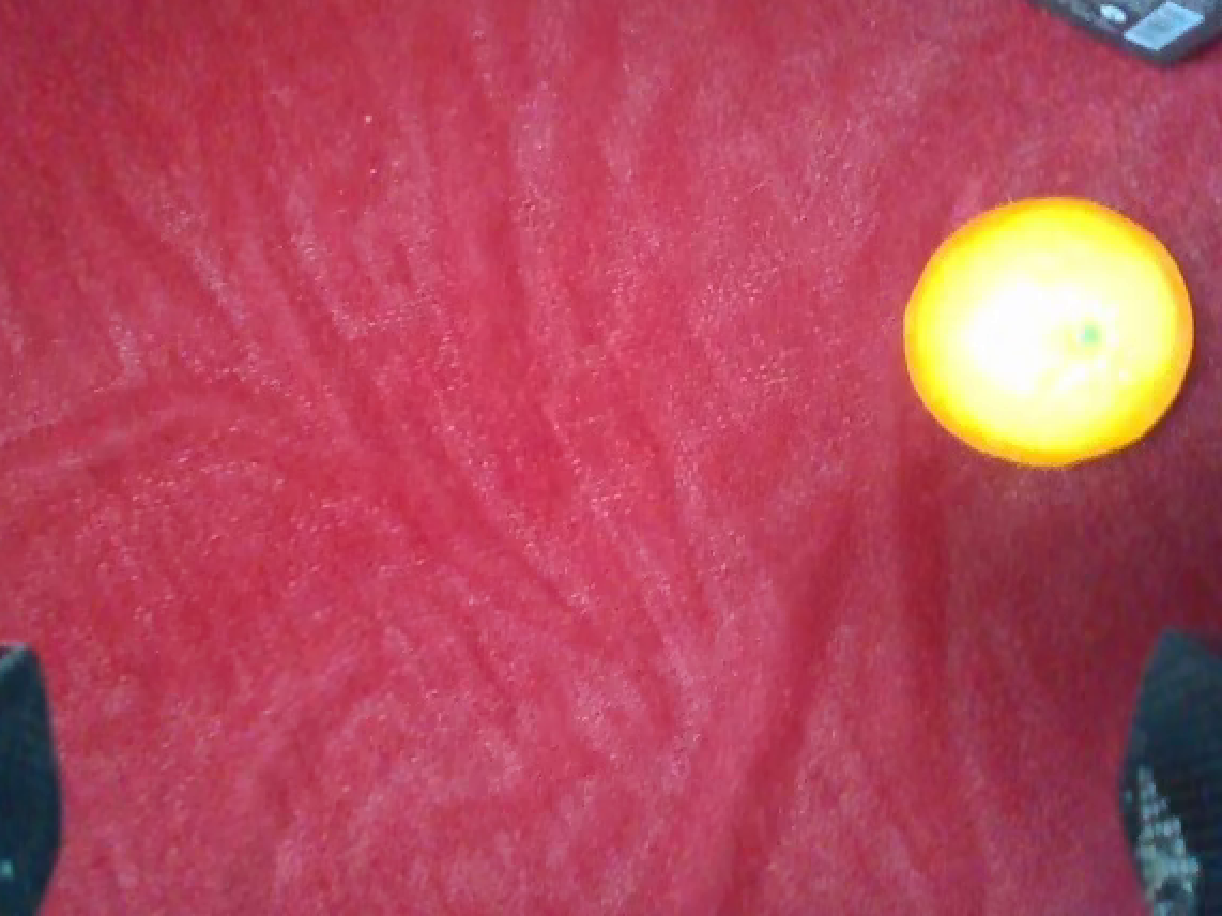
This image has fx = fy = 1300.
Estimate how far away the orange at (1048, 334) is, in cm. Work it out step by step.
Real span ≈ 7.3 cm
Edge pixels: (1048, 200), (1048, 465)
Apparent span = 465 - 200 = 265 px
Depth = focal length · real span / apparent span = 1300 · 7.3 / 265 = 35.8 cm
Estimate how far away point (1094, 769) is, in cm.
42.1
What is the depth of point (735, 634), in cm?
42.2
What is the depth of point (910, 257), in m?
0.415
